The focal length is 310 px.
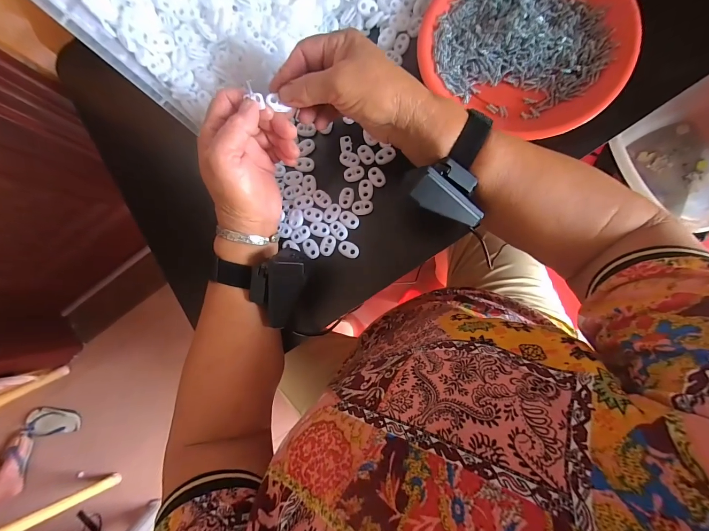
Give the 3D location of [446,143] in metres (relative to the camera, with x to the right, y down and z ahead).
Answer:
(0.073, -0.097, 0.247)

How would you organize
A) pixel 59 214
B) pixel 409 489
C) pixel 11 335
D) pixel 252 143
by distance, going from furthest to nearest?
pixel 11 335 > pixel 59 214 > pixel 252 143 > pixel 409 489

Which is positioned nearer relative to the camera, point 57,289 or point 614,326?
point 614,326

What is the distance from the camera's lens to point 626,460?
140mm

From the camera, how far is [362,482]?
18.9 centimetres

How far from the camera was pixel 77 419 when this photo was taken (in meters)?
1.227

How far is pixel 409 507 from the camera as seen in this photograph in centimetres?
17.1

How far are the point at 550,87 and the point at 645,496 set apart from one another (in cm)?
33.6

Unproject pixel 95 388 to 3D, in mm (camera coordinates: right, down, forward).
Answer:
(-1051, 498, 1253)

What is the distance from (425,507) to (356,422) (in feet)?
0.229

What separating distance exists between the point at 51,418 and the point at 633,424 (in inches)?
70.18

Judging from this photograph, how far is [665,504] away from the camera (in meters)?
0.123

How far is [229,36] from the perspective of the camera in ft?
1.005

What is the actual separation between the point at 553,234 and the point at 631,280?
0.062 metres

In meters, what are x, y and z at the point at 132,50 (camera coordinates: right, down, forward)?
(-0.214, -0.207, 0.297)

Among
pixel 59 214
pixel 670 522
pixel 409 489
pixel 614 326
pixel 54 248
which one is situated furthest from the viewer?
pixel 54 248

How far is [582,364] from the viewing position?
0.602 feet

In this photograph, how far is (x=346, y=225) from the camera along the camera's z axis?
0.331 m

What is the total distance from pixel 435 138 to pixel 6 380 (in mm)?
1499

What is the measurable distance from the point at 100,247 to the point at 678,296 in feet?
4.769

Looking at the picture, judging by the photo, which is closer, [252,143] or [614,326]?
[614,326]

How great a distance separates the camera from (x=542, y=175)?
0.796ft

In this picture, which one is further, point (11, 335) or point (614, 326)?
point (11, 335)
